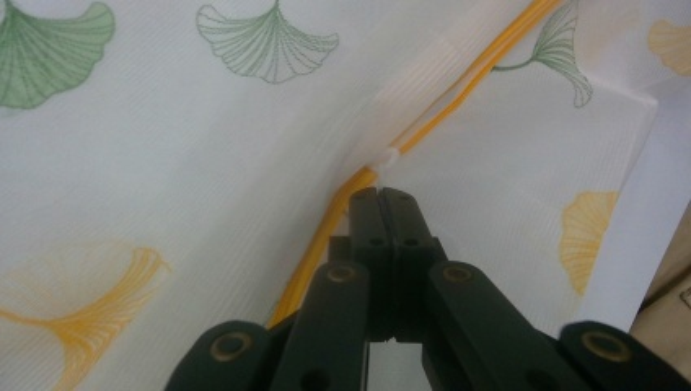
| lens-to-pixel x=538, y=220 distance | 15.6 centimetres |
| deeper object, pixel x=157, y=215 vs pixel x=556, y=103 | pixel x=556, y=103 |
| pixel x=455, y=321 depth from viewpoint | 5.8 centimetres |
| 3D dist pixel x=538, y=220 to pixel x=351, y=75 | 10.3 centimetres |
